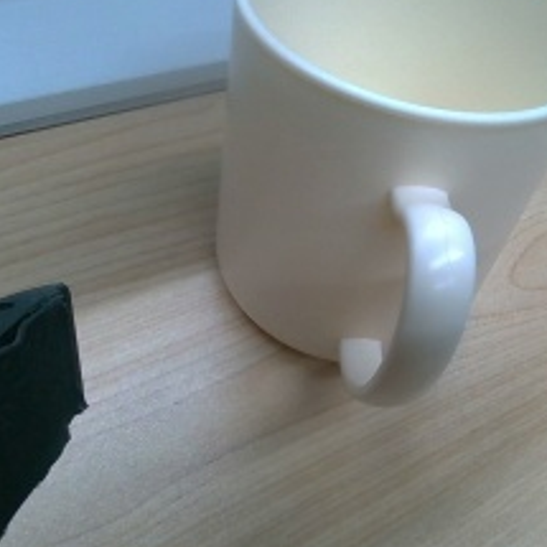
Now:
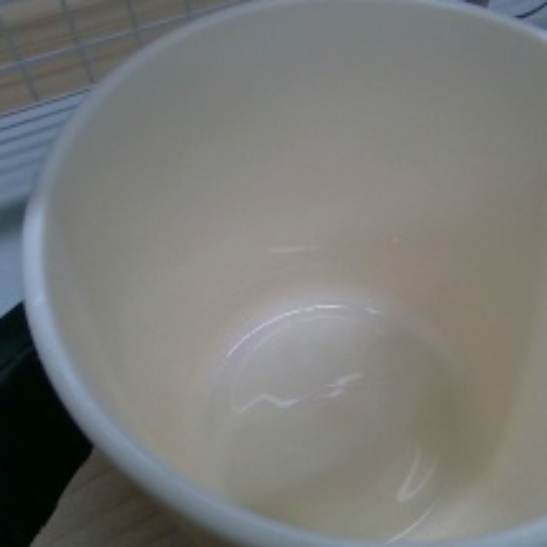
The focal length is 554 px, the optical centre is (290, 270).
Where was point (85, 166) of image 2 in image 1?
out of view
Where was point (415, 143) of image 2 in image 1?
out of view
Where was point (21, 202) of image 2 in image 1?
out of view
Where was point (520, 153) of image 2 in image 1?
out of view
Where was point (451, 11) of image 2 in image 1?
out of view
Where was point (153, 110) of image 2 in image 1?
out of view
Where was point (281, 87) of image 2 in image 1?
out of view
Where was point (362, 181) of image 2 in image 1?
out of view
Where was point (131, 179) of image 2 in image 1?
out of view
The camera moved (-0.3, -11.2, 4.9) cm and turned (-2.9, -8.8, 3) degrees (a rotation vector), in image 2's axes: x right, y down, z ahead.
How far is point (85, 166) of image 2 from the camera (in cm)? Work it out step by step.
Same point in image 1: out of view, so can't triangulate
Depth ≈ 7.7 cm
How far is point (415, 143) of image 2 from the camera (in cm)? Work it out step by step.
Same point in image 1: out of view, so can't triangulate
Depth ≈ 10.6 cm
